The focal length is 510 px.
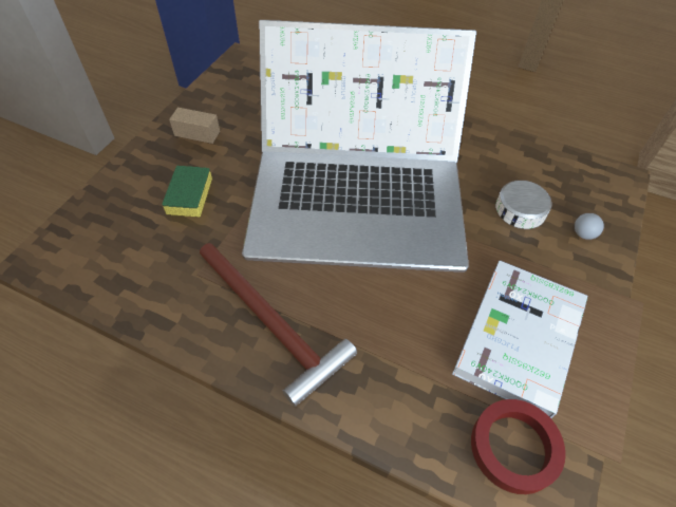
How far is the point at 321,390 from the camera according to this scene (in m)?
0.682

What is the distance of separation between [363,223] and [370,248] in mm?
52

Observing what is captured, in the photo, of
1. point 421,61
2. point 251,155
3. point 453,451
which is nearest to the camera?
point 453,451

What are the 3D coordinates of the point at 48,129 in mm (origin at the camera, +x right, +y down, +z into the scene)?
(-1222, -523, 2139)

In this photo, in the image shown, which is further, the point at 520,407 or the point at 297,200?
the point at 297,200

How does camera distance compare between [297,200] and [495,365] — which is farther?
[297,200]

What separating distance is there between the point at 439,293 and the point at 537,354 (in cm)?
16.2

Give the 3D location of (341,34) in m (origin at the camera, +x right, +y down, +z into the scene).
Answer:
(0.006, -0.362, 0.838)

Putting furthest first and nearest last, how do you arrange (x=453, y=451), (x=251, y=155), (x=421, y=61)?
(x=251, y=155)
(x=421, y=61)
(x=453, y=451)

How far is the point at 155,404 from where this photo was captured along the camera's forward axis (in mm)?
1524

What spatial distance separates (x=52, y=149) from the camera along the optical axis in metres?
2.143

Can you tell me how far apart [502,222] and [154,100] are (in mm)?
1971

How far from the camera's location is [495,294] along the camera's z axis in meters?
0.743

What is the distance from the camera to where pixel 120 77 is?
2436 millimetres

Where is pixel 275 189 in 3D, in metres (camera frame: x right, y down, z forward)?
(-0.108, -0.110, 0.872)

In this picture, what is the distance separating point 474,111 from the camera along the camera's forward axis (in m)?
2.344

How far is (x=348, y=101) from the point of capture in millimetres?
883

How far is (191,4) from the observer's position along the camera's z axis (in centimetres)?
200.2

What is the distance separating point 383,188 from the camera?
34.55 inches

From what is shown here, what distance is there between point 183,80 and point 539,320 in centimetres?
212.6

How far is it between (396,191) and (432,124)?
14.0 cm

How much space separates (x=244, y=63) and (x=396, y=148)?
0.424m
